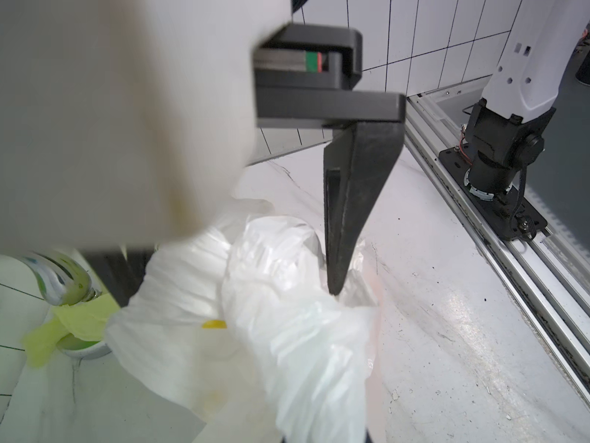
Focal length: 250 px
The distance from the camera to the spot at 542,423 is 223 mm.
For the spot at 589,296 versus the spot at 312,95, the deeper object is the spot at 589,296.
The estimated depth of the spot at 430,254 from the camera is 349 mm.
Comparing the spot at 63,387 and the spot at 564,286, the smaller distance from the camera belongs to the spot at 564,286.
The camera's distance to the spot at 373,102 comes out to 70 mm.
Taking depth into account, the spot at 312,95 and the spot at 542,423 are 368 mm apart.
